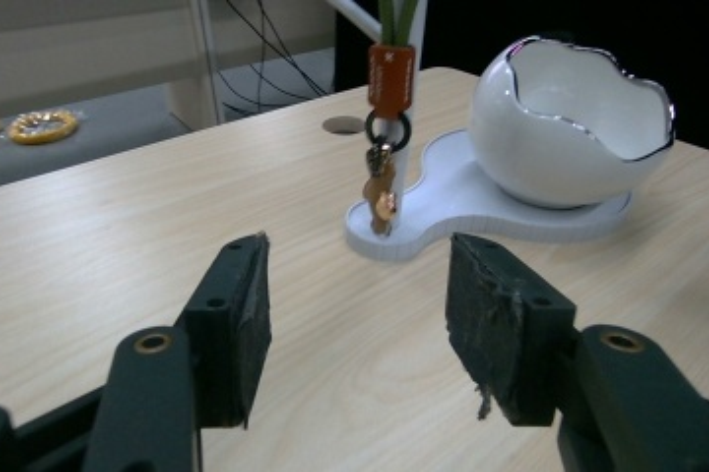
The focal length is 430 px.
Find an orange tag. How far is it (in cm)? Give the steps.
Pixel: (390, 58)
Edges: (391, 46), (391, 118)
Span in pixels = 118 - 46 = 72 px
True span ≈ 3.8 cm
Distance = focal length * true span / span in pixels = 430 * 3.8 / 72 = 22.7 cm
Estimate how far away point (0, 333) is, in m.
0.247
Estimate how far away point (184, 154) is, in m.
0.422
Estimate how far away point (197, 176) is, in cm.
38.9
